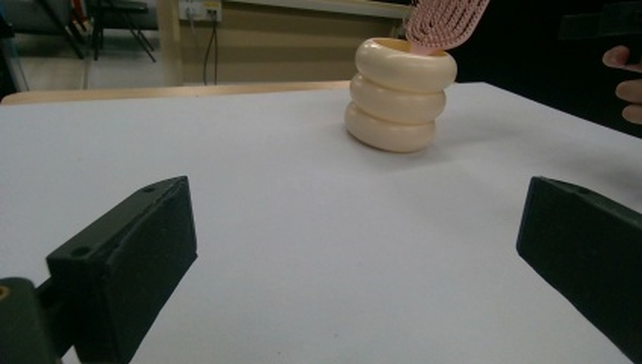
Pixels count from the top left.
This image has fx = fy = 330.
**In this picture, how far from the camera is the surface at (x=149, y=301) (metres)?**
0.069 metres

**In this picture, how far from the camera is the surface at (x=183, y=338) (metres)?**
0.152 metres

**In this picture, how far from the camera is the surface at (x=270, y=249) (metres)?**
0.207 metres

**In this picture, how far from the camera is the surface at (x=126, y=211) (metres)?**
0.070 metres

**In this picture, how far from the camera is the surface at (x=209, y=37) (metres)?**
1.444 metres

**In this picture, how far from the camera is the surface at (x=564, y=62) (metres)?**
0.769 metres

